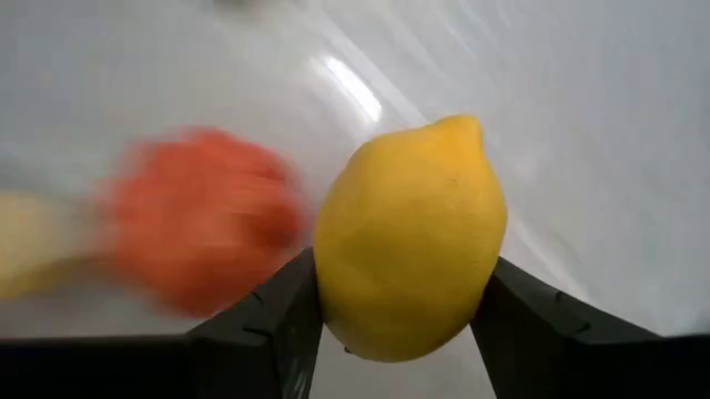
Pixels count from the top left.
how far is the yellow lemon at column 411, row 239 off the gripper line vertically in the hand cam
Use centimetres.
2.0 cm up.
